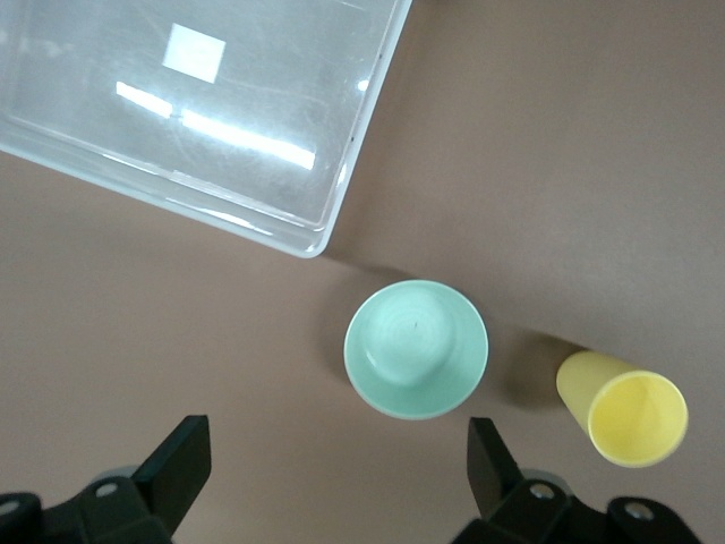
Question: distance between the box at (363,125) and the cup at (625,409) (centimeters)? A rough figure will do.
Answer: About 33 cm.

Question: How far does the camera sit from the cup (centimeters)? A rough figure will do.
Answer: About 38 cm.

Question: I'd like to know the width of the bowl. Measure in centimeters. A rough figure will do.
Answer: About 12 cm.

